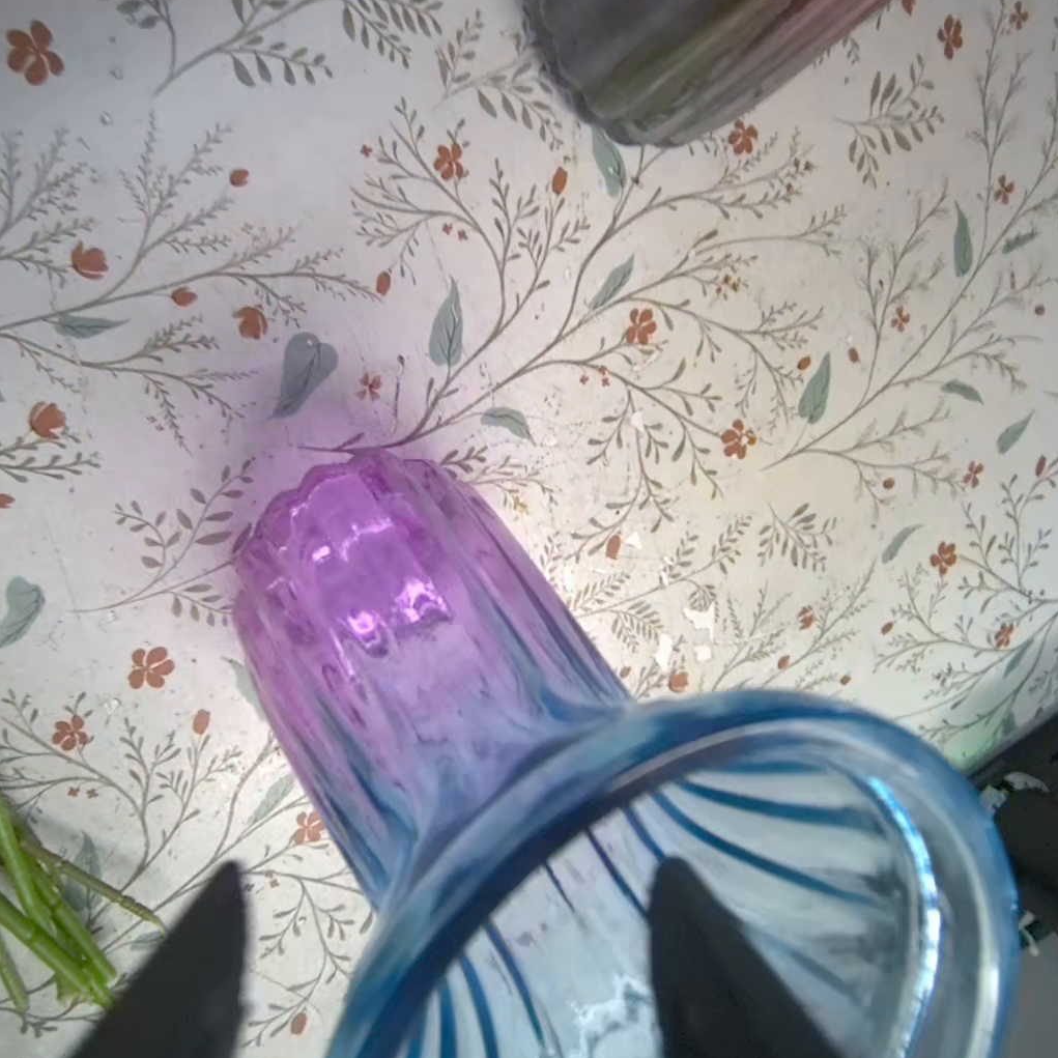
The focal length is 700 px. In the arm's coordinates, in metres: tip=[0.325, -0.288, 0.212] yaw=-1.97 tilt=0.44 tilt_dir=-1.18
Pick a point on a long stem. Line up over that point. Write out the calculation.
Long stem: pixel (35, 895)
Going straight down, the gripper lands at: (283, 558)
Error right in the image ~ -0.095 m
Error up in the image ~ -0.112 m
Image right, in the arm's axes = (cos(yaw), sin(yaw)) = (cos(-1.97), sin(-1.97)) = (-0.389, -0.921)
Image up, in the arm's axes = (-sin(yaw), cos(yaw)) = (0.921, -0.389)
Move = error right * image right + error up * image up = -0.095 * (-0.389, -0.921) + (-0.112) * (0.921, -0.389) = (-0.066, 0.131) m
Target = tip + move = (0.325, -0.288) + (-0.066, 0.131) = (0.259, -0.157) m
Length of the move = sqrt((-0.066)**2 + 0.131**2) = 0.147 m
Lined up already (within 0.02 m)? 0.147 >= 0.02, so no
